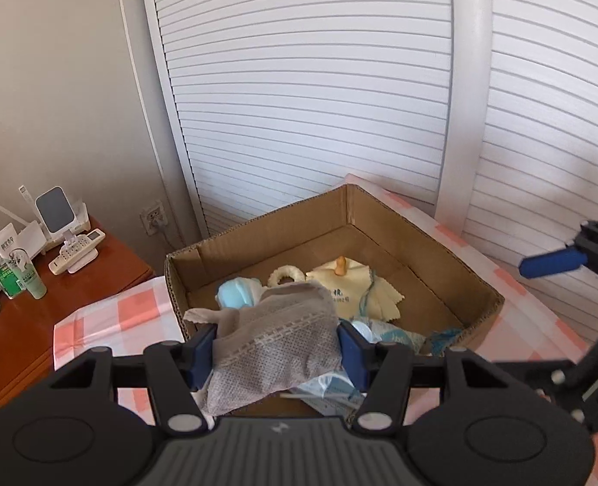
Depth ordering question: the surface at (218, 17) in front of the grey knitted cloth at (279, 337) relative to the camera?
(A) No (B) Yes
A
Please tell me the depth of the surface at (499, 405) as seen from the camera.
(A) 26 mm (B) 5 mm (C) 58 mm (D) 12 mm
C
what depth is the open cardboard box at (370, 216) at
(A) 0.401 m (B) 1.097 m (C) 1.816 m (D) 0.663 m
A
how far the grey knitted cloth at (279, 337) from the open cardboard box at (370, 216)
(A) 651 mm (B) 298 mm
B
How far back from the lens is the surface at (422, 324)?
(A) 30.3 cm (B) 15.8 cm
A
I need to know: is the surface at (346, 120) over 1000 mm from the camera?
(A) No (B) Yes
A
